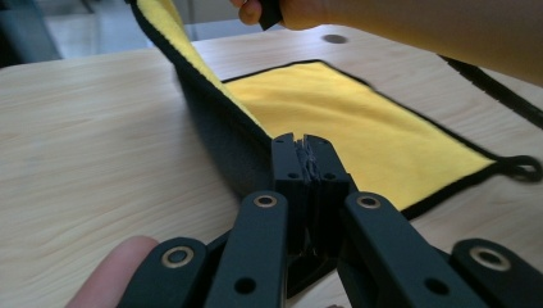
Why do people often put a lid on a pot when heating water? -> A lid traps heat and steam, so the water boils faster.
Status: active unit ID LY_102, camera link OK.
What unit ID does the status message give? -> LY_102
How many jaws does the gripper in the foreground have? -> Two jaws
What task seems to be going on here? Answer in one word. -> Folding
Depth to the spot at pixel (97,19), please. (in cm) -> It's roughly 237.6 cm from the lens.
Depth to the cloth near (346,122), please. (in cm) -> Its depth is about 33.4 cm.
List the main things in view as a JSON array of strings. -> ["cloth", "table", "gripper", "person's hand and arm", "fingertip"]
